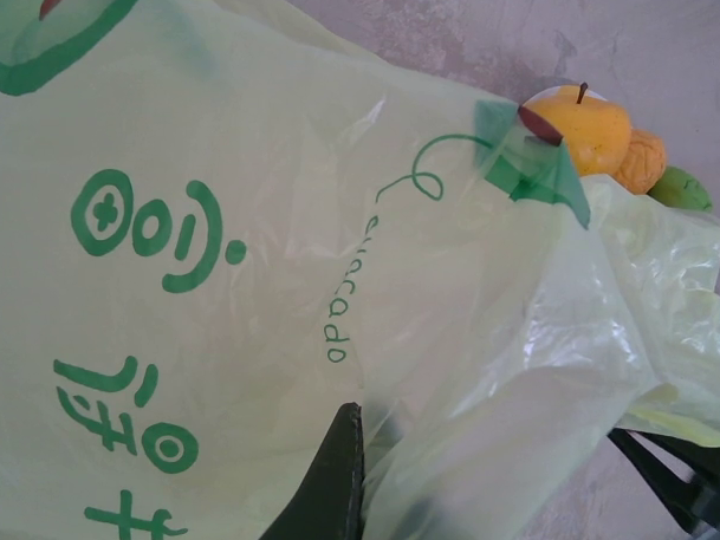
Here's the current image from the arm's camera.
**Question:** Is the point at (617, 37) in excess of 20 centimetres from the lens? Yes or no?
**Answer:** Yes

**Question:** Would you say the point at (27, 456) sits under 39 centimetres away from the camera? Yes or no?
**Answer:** Yes

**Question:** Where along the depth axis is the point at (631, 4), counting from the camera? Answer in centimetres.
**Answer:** 47.0 centimetres, roughly.

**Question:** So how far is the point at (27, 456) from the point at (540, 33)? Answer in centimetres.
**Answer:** My estimate is 45.9 centimetres.

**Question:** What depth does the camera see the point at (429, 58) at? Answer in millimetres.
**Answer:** 327 millimetres from the camera.

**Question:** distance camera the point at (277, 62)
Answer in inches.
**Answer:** Roughly 10.4 inches from the viewpoint.

